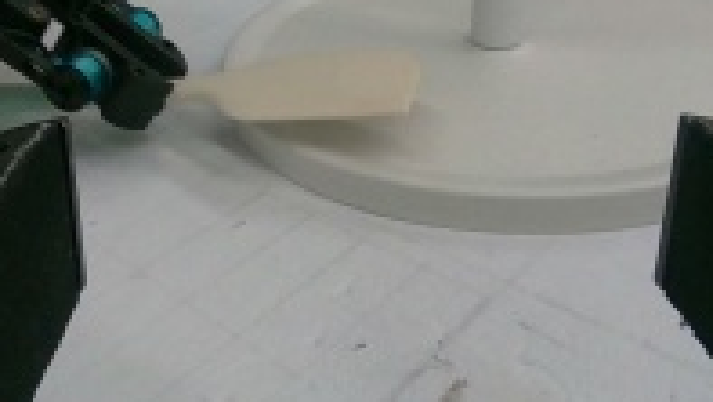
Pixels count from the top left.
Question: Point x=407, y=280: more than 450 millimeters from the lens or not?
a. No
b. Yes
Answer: a.

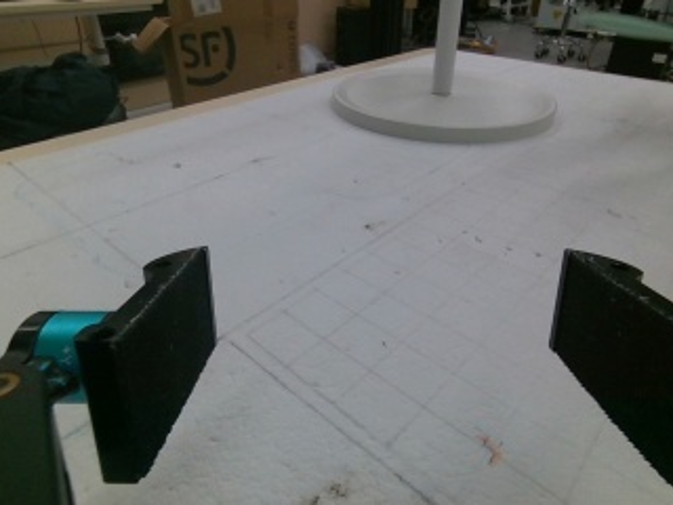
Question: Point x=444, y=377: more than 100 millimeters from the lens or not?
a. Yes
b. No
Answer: a.

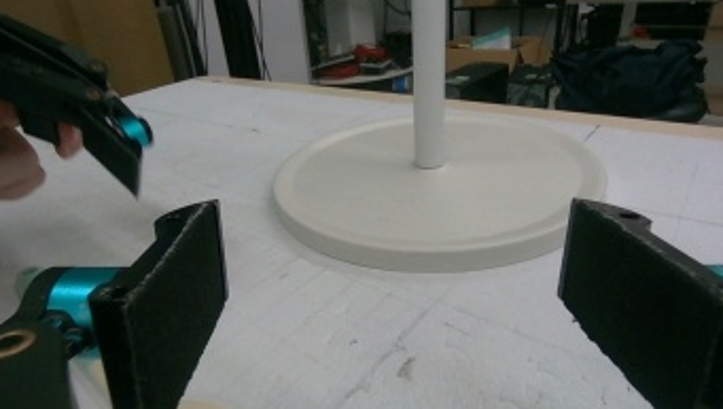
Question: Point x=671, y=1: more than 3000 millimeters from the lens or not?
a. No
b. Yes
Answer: a.

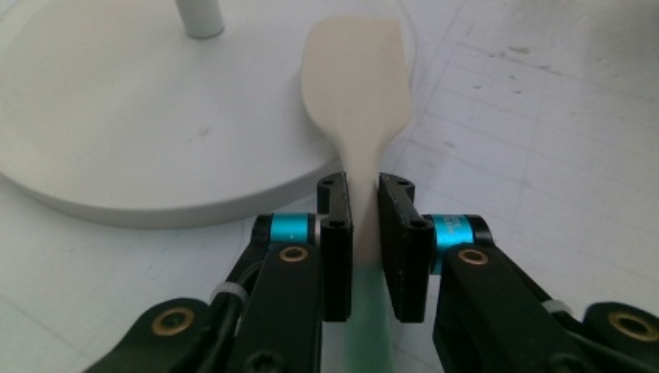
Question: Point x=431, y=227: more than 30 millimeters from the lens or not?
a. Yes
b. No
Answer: a.

